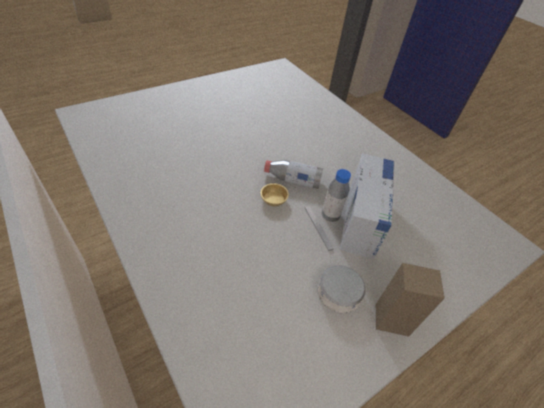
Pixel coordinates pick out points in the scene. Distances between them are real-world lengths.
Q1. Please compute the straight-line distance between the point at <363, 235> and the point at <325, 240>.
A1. 91 mm

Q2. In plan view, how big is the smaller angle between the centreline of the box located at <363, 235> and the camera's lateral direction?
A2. 75 degrees

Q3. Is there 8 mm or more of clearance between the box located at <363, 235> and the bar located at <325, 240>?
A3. yes

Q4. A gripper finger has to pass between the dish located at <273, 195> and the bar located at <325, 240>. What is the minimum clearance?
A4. 45 mm

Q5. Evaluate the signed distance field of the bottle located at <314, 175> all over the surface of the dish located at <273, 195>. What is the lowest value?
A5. 25 mm

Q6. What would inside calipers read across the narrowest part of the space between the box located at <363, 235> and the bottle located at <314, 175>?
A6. 75 mm

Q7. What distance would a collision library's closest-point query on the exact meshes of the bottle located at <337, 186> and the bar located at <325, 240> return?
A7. 18 mm

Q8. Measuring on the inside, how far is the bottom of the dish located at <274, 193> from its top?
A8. 18 mm

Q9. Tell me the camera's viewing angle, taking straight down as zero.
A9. 43 degrees

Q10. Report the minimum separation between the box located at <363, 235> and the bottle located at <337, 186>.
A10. 11 mm

